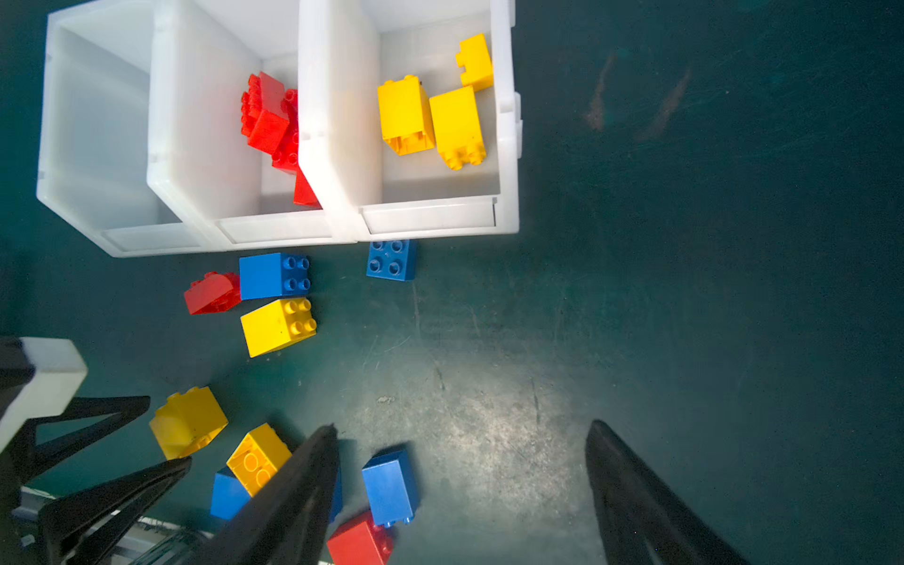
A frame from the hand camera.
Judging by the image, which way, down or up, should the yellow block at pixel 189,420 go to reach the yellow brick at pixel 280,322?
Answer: Up.
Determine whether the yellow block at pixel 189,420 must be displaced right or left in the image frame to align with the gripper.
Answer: Right.
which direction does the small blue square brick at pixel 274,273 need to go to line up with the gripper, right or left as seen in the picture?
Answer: Right.
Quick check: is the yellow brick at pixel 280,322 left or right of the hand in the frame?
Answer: Left.
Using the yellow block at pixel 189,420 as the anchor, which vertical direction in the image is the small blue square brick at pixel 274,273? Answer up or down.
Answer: Up.
